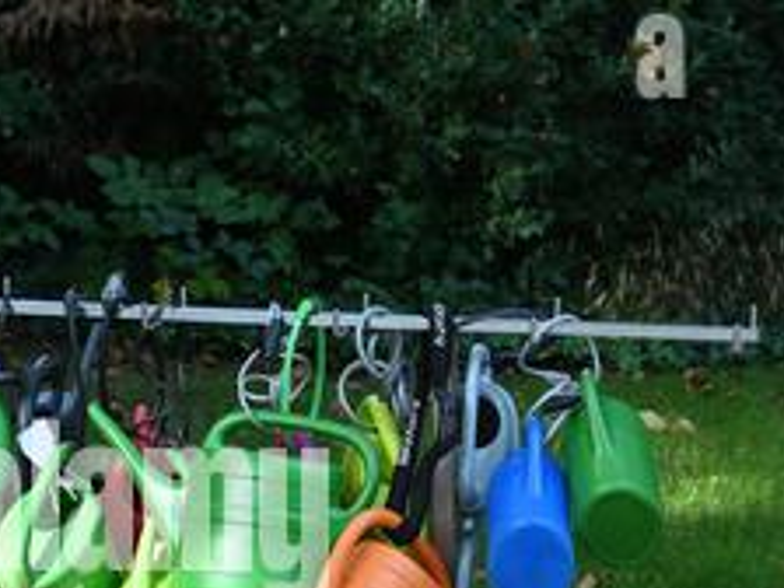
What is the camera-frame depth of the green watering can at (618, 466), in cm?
412.1
